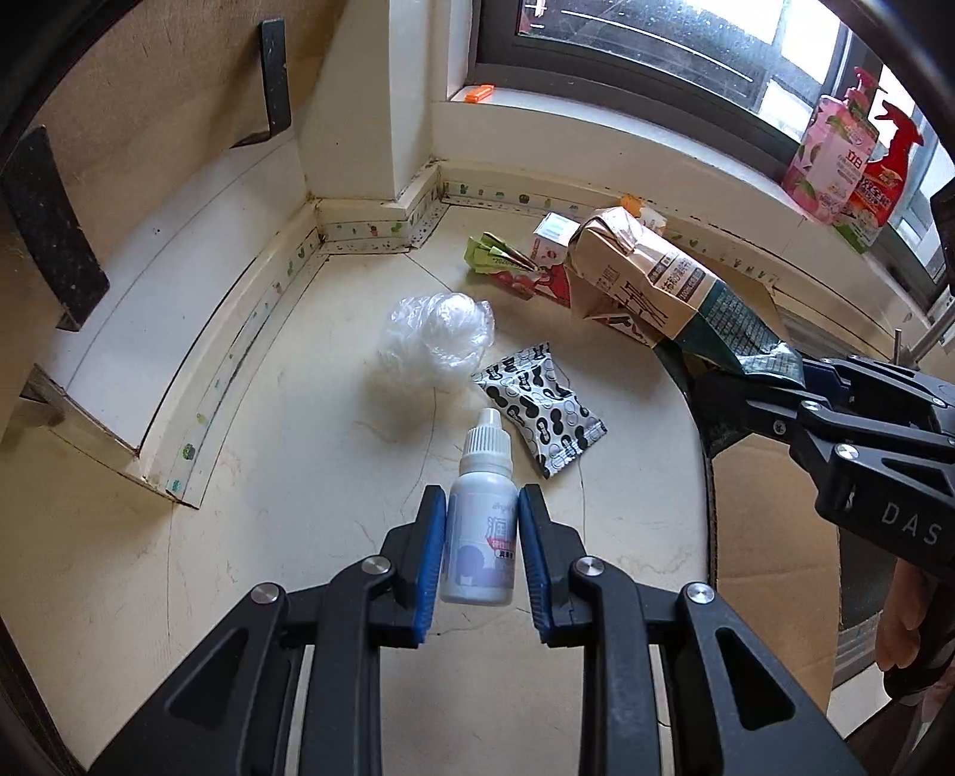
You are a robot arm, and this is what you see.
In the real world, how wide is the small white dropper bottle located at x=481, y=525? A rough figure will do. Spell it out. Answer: twenty-two millimetres
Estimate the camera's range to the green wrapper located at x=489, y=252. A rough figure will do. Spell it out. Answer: two hundred forty-eight millimetres
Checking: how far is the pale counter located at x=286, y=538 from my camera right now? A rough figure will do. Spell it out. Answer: one hundred seventy-six millimetres
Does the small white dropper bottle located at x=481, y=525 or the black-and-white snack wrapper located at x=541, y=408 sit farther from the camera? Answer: the black-and-white snack wrapper
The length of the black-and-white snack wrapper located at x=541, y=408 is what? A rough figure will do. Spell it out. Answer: seventy-five millimetres
